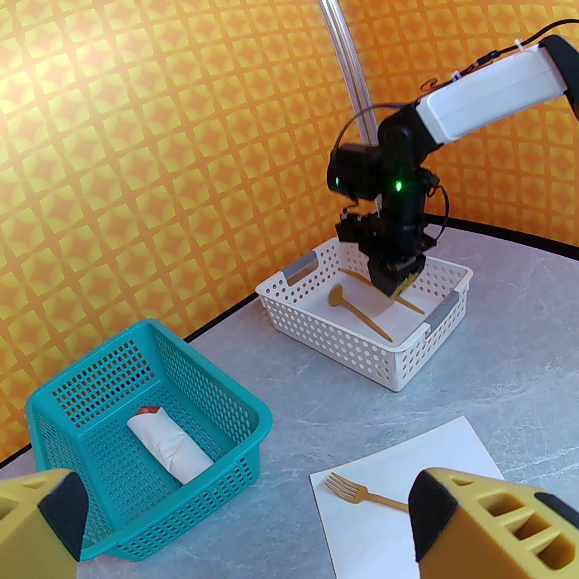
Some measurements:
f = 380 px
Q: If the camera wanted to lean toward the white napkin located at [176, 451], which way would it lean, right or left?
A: left
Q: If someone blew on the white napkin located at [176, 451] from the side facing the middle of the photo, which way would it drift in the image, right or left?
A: left
